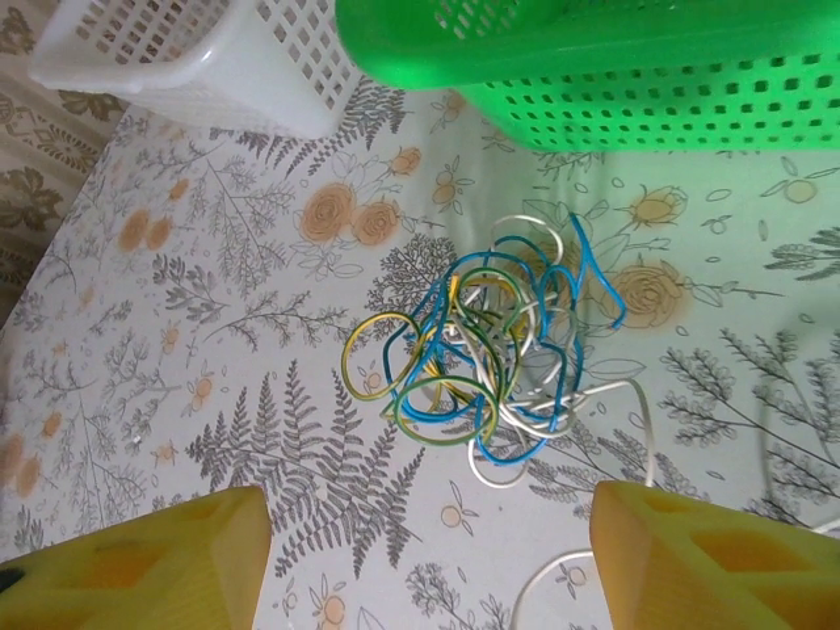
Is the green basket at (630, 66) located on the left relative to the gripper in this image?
No
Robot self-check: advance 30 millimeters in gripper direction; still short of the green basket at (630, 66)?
Yes
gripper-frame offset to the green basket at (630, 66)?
Right by 51 millimeters, up by 74 millimeters, forward by 71 millimeters
